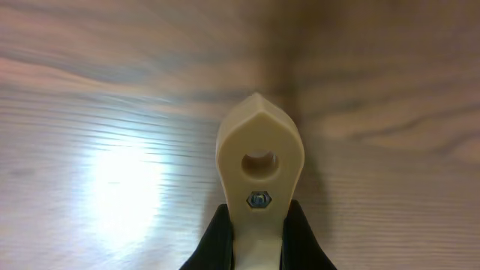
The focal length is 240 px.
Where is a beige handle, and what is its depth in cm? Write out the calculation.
Pixel: (265, 168)
Opposite edges: (222, 181), (296, 181)
Span in pixels = 296 − 222 = 74 px
Physical span ≈ 2.2 cm
Depth = focal length × physical span / span in pixels = 240 × 2.2 / 74 = 7.1 cm
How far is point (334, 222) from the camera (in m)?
0.19
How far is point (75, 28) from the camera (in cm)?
14.4
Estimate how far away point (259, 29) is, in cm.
15.0
